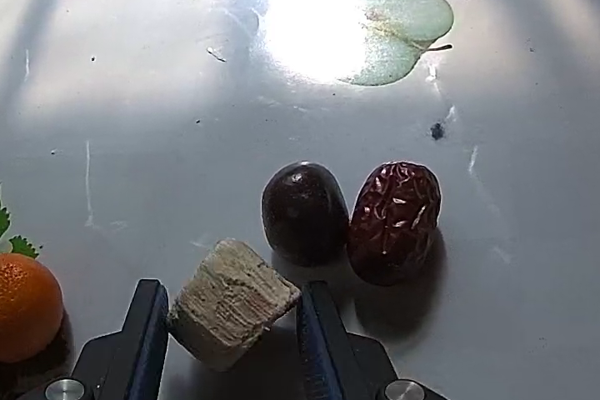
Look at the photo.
If this photo were flipped vertically, top to bottom, would the small beige block at x=232, y=298 be on the left or right side of the red date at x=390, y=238? -> left
Suppose the red date gets carried past the small beige block at x=232, y=298 to its far side. Would it go right or left across the image? -> left
